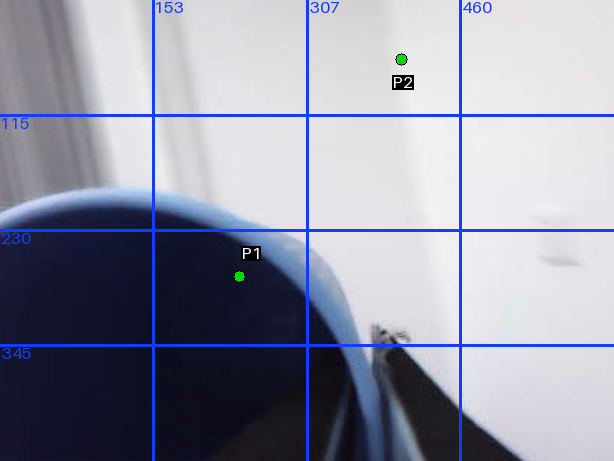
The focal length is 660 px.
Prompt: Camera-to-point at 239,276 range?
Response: 19.6 centimeters

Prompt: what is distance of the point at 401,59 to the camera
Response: 132.0 centimeters

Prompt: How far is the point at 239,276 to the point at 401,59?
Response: 119.9 centimeters

